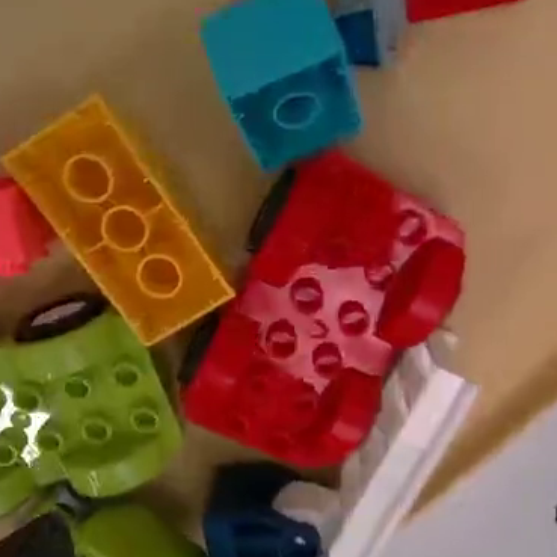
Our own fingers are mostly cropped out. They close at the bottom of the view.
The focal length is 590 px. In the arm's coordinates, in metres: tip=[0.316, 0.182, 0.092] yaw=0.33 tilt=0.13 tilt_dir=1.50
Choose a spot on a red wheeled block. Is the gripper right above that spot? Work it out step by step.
Red wheeled block: at (311, 322)
Where the gripper would land: (302, 344)
Error right in the picture ≈ 0.004 m
Error up in the picture ≈ 0.007 m
Picture right, in the arm's axes = (cos(yaw), sin(yaw)) = (cos(0.33), sin(0.33)) = (0.946, 0.324)
Picture up, in the arm's axes = (-sin(yaw), cos(yaw)) = (-0.324, 0.946)
Move = error right * picture right + error up * picture up = 0.004 * (0.946, 0.324) + 0.007 * (-0.324, 0.946) = (0.002, 0.008) m
New position = tip + move = (0.316, 0.182) + (0.002, 0.008) = (0.318, 0.190) m
Distance to move = sqrt(0.002^2 + 0.008^2) = 0.008 m
Lined up (within 0.02 m)? 0.008 < 0.02, so yes
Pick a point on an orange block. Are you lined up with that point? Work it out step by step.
Orange block: at (123, 224)
Where the gripper would land: (302, 344)
Error right in the picture ≈ -0.050 m
Error up in the picture ≈ 0.037 m
Picture right, in the arm's axes = (cos(yaw), sin(yaw)) = (cos(0.33), sin(0.33)) = (0.946, 0.324)
Picture up, in the arm's axes = (-sin(yaw), cos(yaw)) = (-0.324, 0.946)
Move = error right * picture right + error up * picture up = -0.050 * (0.946, 0.324) + 0.037 * (-0.324, 0.946) = (-0.059, 0.019) m
New position = tip + move = (0.316, 0.182) + (-0.059, 0.019) = (0.257, 0.201) m
Distance to move = sqrt((-0.059)^2 + 0.019^2) = 0.062 m
Lined up (within 0.02 m)? 0.062 >= 0.02, so no
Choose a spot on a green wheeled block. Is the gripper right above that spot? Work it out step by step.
Green wheeled block: at (18, 414)
Where the gripper would land: (302, 344)
Error right in the picture ≈ -0.089 m
Error up in the picture ≈ -0.022 m
Picture right, in the arm's axes = (cos(yaw), sin(yaw)) = (cos(0.33), sin(0.33)) = (0.946, 0.324)
Picture up, in the arm's axes = (-sin(yaw), cos(yaw)) = (-0.324, 0.946)
Move = error right * picture right + error up * picture up = -0.089 * (0.946, 0.324) + (-0.022) * (-0.324, 0.946) = (-0.077, -0.050) m
New position = tip + move = (0.316, 0.182) + (-0.077, -0.050) = (0.239, 0.132) m
Distance to move = sqrt((-0.077)^2 + (-0.050)^2) = 0.092 m
Lined up (within 0.02 m)? 0.092 >= 0.02, so no
